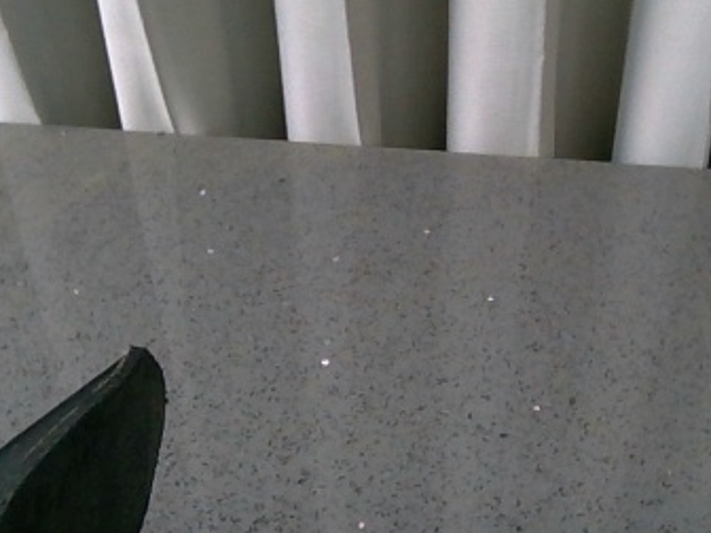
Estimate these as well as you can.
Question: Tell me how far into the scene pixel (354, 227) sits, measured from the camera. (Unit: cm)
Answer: 58.2 cm

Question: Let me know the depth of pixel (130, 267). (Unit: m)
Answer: 0.550 m

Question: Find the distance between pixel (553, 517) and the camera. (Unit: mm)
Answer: 380 mm

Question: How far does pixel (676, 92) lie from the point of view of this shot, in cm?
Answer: 59.5 cm

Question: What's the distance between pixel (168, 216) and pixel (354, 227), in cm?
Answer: 13.1 cm

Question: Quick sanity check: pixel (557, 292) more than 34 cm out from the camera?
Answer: Yes

